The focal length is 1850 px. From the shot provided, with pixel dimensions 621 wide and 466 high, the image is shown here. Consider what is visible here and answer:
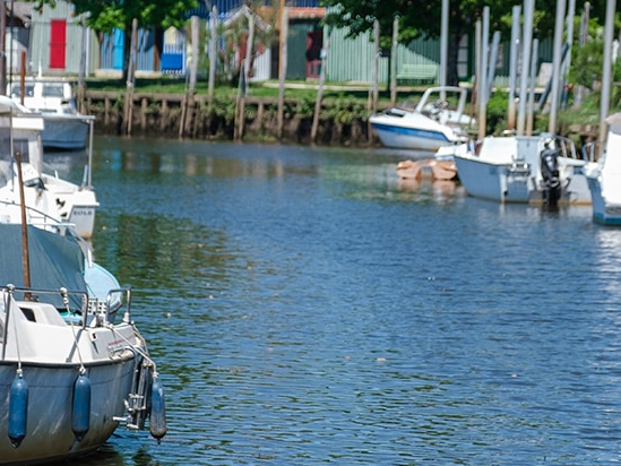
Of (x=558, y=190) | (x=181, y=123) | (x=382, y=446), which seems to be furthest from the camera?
(x=181, y=123)

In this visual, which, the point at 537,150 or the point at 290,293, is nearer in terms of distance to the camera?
the point at 290,293

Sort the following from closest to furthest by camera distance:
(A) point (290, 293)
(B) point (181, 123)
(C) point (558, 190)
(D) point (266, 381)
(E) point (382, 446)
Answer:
(E) point (382, 446), (D) point (266, 381), (A) point (290, 293), (C) point (558, 190), (B) point (181, 123)

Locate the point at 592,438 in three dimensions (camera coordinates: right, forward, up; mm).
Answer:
(2963, 19389, -2160)

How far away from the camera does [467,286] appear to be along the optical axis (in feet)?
104

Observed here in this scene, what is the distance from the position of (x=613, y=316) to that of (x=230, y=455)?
11258mm

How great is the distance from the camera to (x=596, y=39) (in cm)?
7163

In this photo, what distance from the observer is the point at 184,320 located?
26676 mm

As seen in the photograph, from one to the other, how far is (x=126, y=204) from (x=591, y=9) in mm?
35101

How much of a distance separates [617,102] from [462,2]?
17.2m

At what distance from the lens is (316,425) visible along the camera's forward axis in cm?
1977

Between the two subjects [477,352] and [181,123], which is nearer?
[477,352]

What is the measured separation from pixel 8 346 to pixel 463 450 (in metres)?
4.94

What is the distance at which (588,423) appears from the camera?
66.1ft

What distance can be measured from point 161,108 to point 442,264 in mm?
45918

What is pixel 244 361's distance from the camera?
23571mm

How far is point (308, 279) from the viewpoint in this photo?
1267 inches

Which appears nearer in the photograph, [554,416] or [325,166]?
[554,416]

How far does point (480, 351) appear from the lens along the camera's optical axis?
2490cm

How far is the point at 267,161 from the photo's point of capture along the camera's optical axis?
64672 mm

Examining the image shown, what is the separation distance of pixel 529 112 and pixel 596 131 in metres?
2.74

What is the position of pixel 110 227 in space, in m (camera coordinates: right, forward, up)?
(-4.25, 39.39, 0.11)

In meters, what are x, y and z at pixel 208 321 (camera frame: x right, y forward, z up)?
(-1.46, 26.70, -1.28)
